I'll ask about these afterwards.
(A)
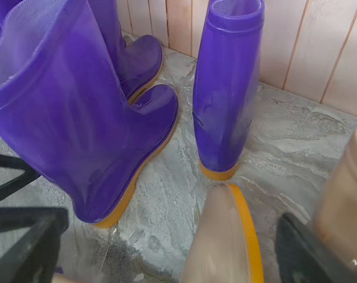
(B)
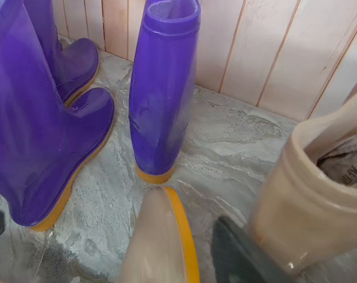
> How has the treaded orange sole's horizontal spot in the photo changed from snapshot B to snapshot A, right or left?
right
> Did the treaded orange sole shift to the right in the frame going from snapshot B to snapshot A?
yes
